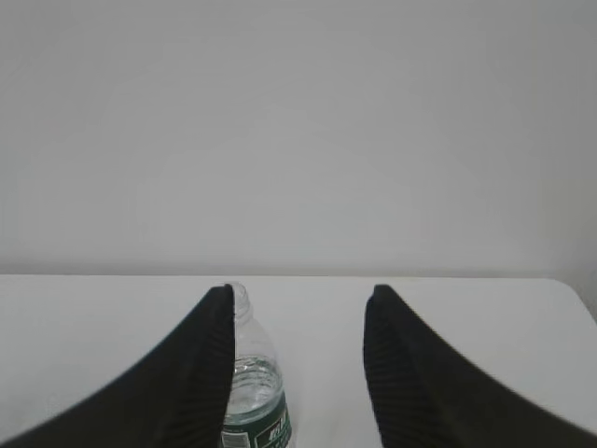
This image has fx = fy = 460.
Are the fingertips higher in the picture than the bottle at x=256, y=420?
yes

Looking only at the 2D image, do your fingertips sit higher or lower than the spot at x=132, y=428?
higher

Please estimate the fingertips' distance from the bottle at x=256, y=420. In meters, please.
about 0.252 m

